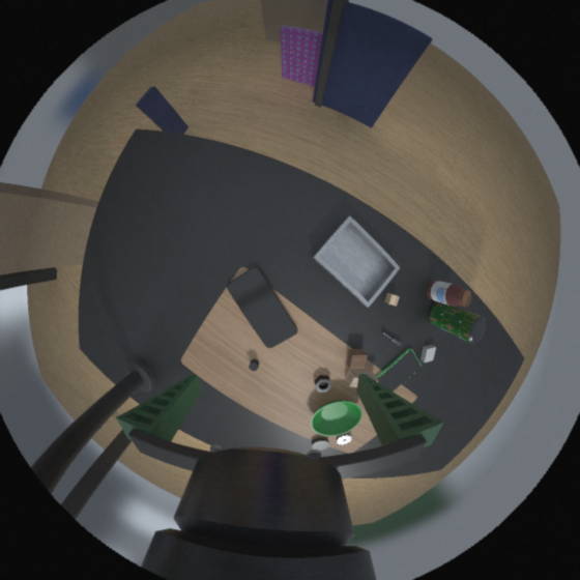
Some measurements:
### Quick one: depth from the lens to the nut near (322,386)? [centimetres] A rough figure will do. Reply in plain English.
Roughly 37 centimetres from the viewpoint.

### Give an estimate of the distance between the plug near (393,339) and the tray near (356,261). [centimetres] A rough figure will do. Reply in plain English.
Roughly 18 centimetres in a straight line.

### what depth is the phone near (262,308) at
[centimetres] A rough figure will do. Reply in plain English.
About 34 centimetres from the camera.

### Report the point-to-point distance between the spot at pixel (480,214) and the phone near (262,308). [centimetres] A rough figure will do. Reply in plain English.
That's roughly 194 centimetres.

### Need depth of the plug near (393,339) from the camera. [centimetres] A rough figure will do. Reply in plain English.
The camera is 35 centimetres from the plug near (393,339).

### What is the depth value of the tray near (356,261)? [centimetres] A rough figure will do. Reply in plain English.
Somewhere near 34 centimetres.

